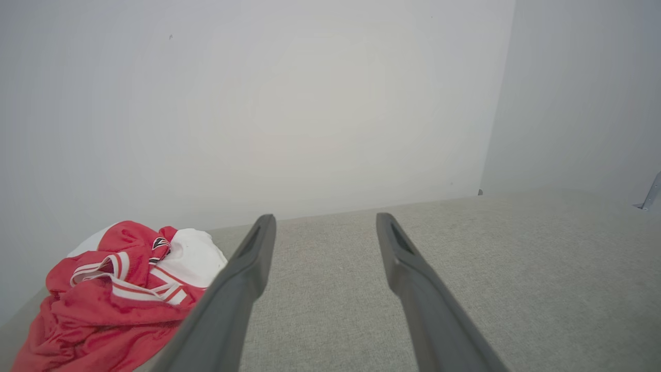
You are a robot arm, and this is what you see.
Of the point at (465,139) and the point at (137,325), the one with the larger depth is the point at (465,139).
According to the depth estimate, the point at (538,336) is 221 millimetres from the camera.
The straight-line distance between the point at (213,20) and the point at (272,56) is 121 millimetres.
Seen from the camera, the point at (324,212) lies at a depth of 680 millimetres.
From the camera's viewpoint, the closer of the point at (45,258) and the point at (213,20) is the point at (213,20).
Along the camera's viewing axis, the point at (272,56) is 509 millimetres out.
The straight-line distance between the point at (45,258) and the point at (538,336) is 947 millimetres.
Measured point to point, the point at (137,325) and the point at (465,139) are 762 millimetres apart.
